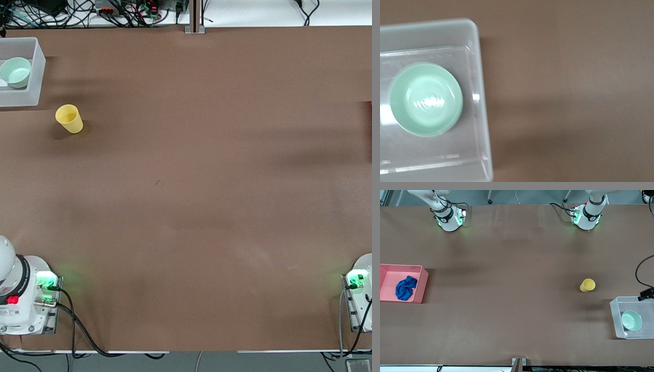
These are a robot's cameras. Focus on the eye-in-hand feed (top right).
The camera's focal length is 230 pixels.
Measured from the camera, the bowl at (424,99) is 42.2cm away.
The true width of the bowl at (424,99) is 12.6cm.
